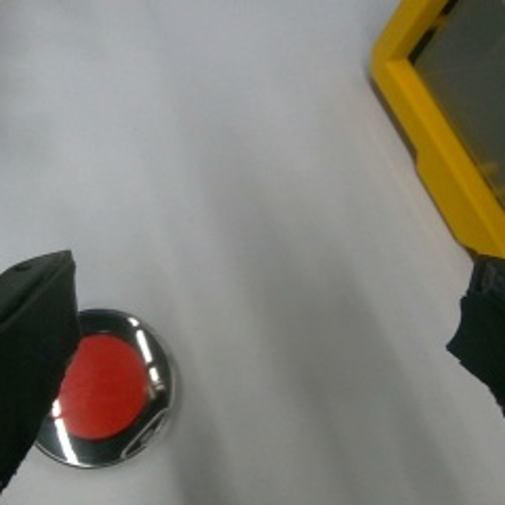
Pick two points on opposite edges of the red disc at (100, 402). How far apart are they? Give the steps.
Physical size ≈ 3.9 cm
Opposite edges: (87, 438), (123, 341)
Size in the image = √((123 − 87)² + (438 − 341)²) = 103 px
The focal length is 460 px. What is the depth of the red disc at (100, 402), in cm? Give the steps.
Distance = focal length × physical size / size in the image = 460 × 3.9 / 103 = 17.4 cm
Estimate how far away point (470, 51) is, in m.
0.230
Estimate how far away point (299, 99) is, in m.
0.274
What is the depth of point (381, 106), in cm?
28.5
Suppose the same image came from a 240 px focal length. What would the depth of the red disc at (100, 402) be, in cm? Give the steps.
Distance = focal length × physical size / size in the image = 240 × 3.9 / 103 = 9.1 cm
